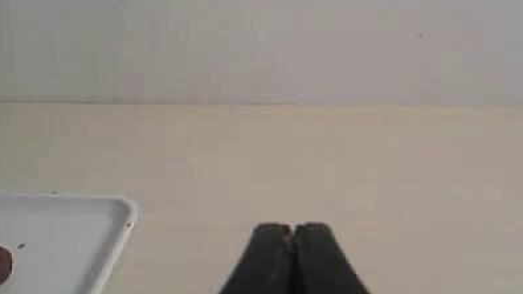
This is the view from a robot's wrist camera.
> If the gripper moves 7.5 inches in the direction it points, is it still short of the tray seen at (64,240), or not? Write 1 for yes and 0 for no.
1
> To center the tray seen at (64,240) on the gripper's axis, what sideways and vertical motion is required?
Left by 6 inches, then down by 8 inches.
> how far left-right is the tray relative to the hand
Left by 6 inches.
